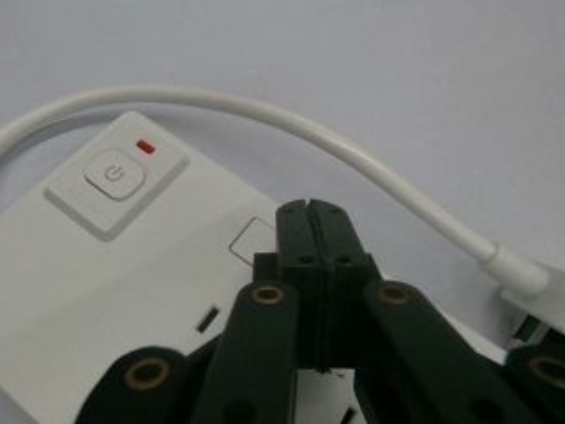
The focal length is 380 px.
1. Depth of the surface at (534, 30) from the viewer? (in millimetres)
225
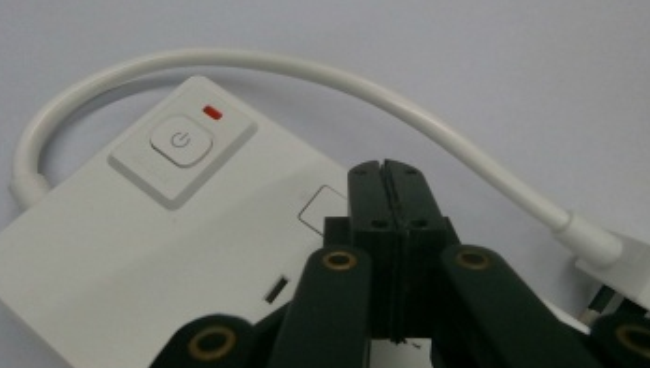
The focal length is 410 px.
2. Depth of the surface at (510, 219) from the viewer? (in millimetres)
151
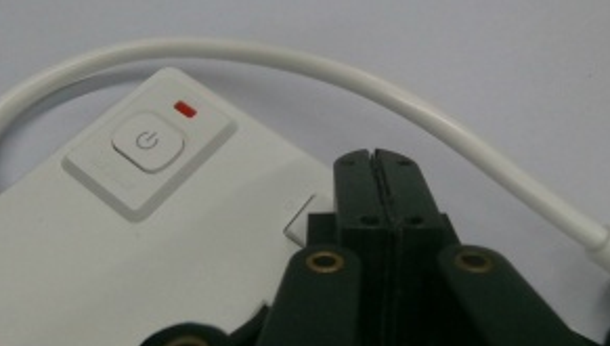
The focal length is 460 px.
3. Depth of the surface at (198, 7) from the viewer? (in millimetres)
187
